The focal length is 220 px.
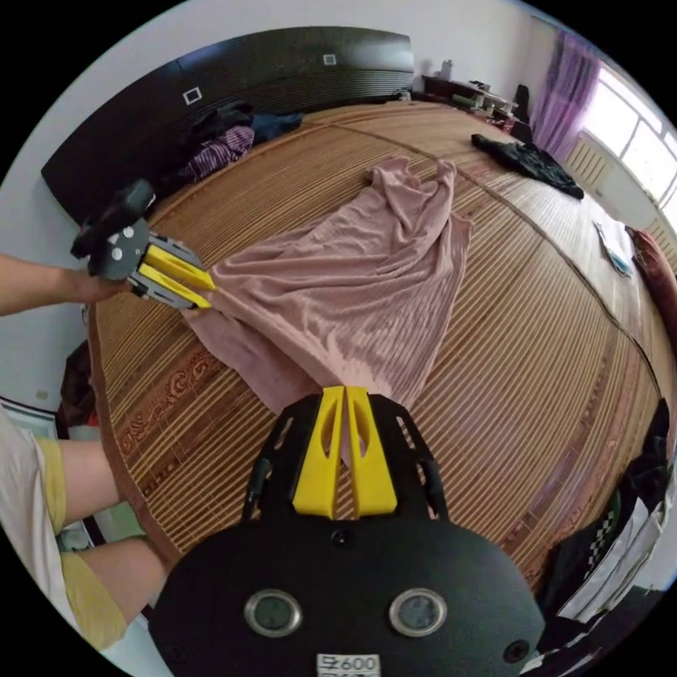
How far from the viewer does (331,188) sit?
0.373 meters

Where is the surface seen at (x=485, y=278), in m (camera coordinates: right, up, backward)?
(0.209, 0.091, -0.272)

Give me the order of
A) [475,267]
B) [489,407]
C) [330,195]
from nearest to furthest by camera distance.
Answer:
1. [489,407]
2. [475,267]
3. [330,195]

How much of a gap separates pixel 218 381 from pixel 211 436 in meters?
0.069

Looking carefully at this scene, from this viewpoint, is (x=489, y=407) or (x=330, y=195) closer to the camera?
(x=489, y=407)

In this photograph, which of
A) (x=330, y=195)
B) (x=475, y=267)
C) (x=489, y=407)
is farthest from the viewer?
(x=330, y=195)

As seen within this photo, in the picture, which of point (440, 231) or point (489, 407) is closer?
point (489, 407)

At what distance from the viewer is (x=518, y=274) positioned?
0.269 metres

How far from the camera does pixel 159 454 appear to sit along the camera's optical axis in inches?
8.64

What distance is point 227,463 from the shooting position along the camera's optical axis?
8.44 inches

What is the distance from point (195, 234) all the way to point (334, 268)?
12.37 inches

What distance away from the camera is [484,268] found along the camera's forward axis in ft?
0.908

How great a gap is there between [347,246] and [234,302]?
0.562ft

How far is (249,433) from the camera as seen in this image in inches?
8.86

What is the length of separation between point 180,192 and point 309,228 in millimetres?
492

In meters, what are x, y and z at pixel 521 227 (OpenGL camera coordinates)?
(0.340, 0.220, -0.304)

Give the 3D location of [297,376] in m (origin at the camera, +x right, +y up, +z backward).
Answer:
(-0.046, -0.041, -0.239)

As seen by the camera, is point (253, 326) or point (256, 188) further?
point (256, 188)

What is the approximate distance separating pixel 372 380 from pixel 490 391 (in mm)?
144

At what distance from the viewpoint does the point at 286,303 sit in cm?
26.6

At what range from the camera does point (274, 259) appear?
0.297m

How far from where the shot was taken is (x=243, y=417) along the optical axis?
0.232 meters

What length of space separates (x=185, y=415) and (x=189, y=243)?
324 millimetres
